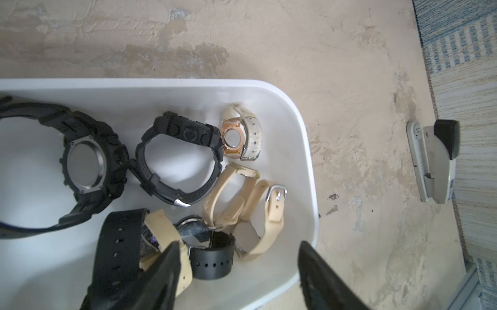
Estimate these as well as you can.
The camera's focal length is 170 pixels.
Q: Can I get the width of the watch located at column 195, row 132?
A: 70 mm
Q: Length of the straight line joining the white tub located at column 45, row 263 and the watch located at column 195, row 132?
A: 148 mm
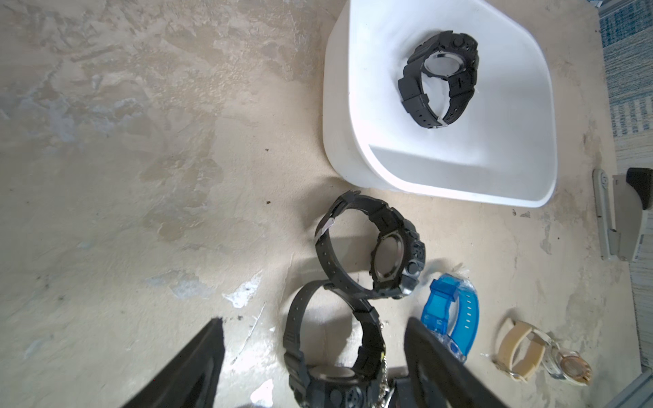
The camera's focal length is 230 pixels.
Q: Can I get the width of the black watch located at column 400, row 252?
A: 78 mm
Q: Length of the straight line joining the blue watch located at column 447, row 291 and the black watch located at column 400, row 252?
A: 84 mm
